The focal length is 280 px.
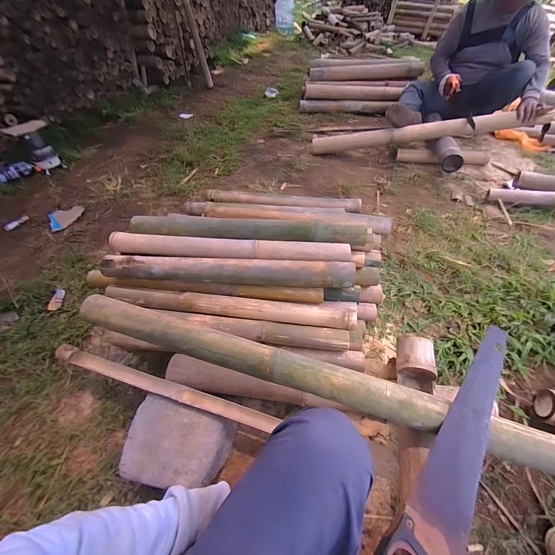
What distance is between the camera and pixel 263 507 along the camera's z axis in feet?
0.986

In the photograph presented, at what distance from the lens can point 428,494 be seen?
50.7 cm

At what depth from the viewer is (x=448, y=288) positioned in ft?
3.407

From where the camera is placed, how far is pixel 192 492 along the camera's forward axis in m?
0.406

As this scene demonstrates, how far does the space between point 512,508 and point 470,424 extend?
327 millimetres

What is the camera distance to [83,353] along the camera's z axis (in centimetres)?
76.0

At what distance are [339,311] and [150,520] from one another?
539mm

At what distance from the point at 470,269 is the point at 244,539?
1.162m

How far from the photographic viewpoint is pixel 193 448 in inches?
24.24

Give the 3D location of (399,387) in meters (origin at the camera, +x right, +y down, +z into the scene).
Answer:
(0.250, 0.225, 0.572)

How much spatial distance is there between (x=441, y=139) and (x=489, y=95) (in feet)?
1.826

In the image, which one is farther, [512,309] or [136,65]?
[136,65]

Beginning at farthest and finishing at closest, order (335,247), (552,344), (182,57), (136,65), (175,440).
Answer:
1. (182,57)
2. (136,65)
3. (552,344)
4. (335,247)
5. (175,440)

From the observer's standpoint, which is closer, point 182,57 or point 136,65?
point 136,65

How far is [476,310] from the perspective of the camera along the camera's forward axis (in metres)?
0.964

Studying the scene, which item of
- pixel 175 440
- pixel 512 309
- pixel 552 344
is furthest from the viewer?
pixel 512 309

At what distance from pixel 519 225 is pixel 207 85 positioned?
7.109 feet

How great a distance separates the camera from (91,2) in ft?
4.727

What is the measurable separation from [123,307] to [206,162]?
3.592 feet

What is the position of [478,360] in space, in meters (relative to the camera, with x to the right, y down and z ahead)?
(0.413, 0.170, 0.571)

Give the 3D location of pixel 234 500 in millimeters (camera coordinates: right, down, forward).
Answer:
(-51, 262, 328)

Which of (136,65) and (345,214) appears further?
(136,65)

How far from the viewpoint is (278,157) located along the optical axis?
1.555 m
